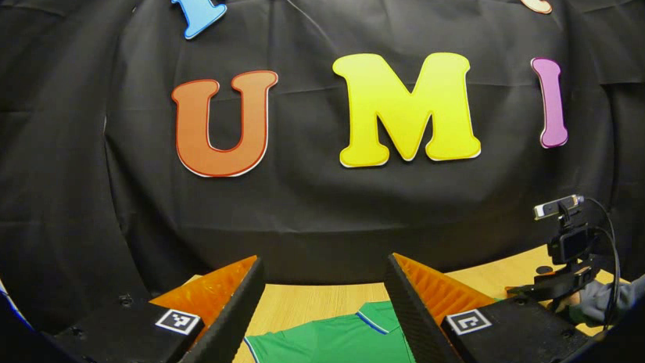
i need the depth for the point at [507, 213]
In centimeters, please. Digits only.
50.2
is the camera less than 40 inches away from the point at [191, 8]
yep
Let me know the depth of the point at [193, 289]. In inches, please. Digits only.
4.0
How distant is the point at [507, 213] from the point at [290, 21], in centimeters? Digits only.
80.1
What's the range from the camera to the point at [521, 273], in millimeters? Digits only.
430
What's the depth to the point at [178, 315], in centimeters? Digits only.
7.0
